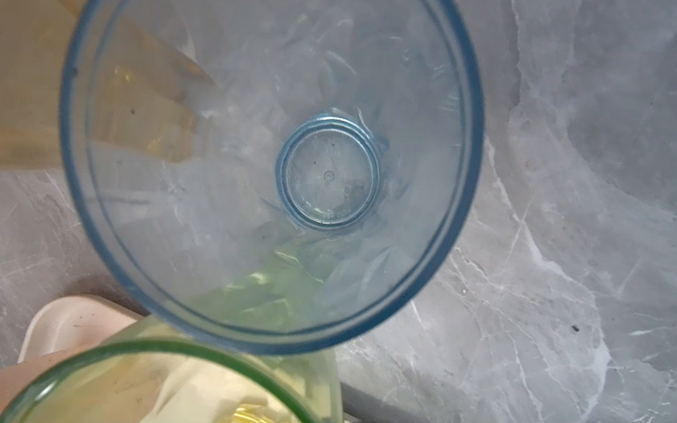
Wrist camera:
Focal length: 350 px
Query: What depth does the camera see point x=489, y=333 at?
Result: 20.6 cm
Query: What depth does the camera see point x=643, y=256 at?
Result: 19.8 cm
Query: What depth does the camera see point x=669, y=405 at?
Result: 19.9 cm
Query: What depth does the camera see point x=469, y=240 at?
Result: 20.5 cm
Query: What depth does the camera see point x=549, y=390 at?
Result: 20.4 cm
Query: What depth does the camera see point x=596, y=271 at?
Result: 20.0 cm
